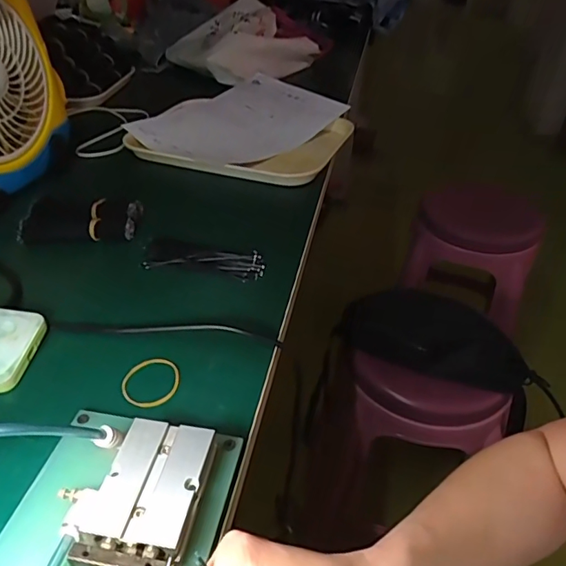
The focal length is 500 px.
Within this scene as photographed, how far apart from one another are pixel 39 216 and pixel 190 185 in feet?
0.690

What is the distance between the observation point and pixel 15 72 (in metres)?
0.572

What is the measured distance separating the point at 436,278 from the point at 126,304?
122.6 centimetres

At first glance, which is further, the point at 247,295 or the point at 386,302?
the point at 386,302

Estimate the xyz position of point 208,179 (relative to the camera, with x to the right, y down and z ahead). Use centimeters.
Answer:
(-10.1, -14.0, 67.3)

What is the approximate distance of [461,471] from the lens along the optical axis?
347 millimetres

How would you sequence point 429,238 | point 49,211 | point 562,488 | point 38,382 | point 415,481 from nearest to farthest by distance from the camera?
1. point 562,488
2. point 38,382
3. point 49,211
4. point 415,481
5. point 429,238

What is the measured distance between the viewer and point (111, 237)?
1.743ft

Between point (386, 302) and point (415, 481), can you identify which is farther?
point (415, 481)

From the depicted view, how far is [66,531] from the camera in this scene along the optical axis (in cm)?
27.0

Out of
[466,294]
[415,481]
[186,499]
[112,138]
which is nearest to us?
[186,499]

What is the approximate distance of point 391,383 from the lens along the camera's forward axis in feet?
2.520

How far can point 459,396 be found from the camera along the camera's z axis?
2.483 feet

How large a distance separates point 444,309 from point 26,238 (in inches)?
22.40

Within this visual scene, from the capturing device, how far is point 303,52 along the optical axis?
1.065 metres

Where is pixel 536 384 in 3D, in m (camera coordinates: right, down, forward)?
(0.371, 0.148, 0.731)

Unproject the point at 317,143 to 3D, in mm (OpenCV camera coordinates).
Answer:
(51, -207, 735)

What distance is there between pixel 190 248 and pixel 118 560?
31.7cm

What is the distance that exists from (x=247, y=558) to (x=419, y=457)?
2.251ft

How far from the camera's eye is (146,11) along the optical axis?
4.462ft

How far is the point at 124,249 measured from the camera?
523 millimetres

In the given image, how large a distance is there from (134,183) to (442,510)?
22.72 inches

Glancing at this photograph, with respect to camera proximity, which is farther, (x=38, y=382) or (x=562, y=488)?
(x=38, y=382)
